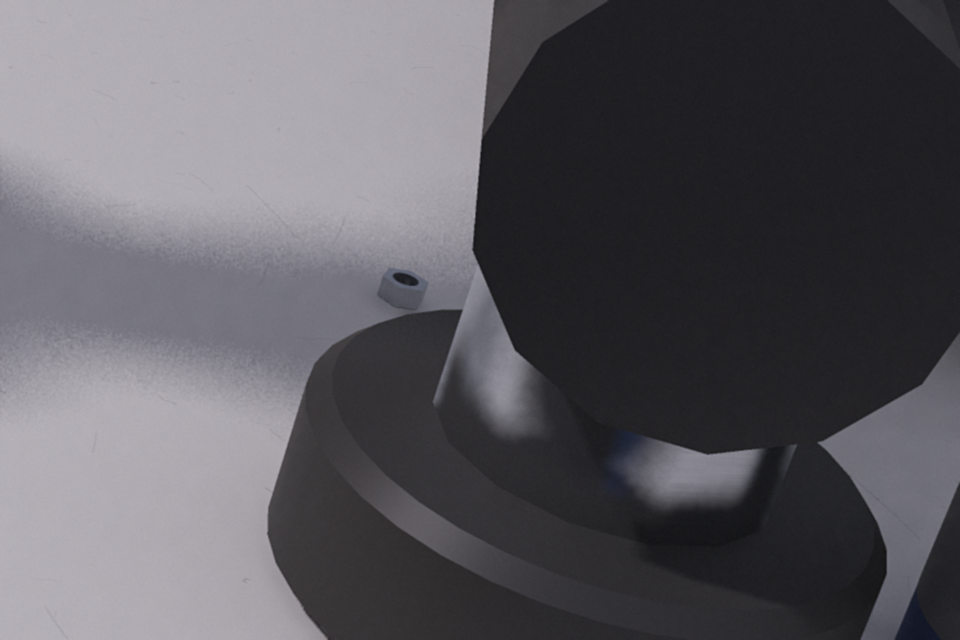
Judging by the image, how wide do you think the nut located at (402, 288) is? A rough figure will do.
0.01 m.
